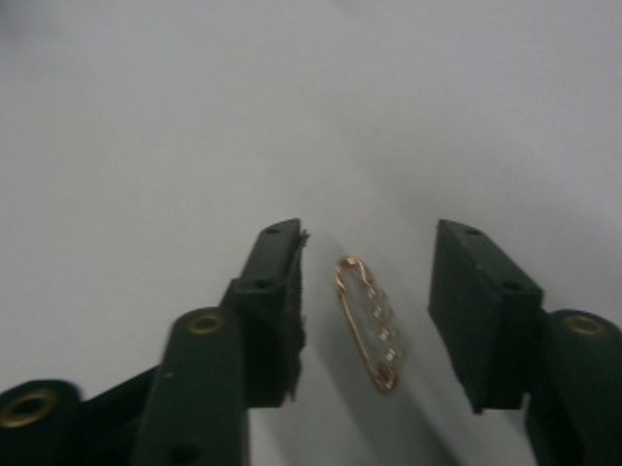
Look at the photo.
(1) what is distance of point x=90, y=367 to the camera
(in meters)
Solution: 0.122 metres
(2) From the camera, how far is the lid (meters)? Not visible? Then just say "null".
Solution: null
(3) What distance is the small gold pin from the camera at (meters)? Not visible? Then just say "null".
Solution: 0.117 metres
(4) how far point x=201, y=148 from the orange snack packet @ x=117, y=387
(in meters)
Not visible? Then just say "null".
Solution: null
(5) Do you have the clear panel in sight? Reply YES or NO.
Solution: NO
(6) Please determine whether point x=103, y=26 is closer to the camera than point x=621, y=255. Reply YES or NO.
Solution: NO
